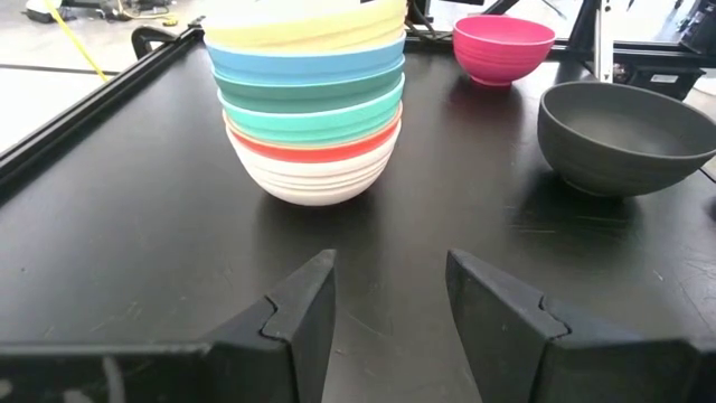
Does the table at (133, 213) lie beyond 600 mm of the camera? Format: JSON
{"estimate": false}
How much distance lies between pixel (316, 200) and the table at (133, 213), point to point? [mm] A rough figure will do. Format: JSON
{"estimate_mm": 174}
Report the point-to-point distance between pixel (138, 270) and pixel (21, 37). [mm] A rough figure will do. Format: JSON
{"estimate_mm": 4151}
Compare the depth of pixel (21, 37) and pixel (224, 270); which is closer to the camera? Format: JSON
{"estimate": "pixel (224, 270)"}
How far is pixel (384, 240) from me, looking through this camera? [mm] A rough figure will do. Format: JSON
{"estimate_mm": 309}
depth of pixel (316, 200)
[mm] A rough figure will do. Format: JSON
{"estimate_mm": 288}
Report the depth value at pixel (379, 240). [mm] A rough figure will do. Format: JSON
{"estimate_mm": 309}
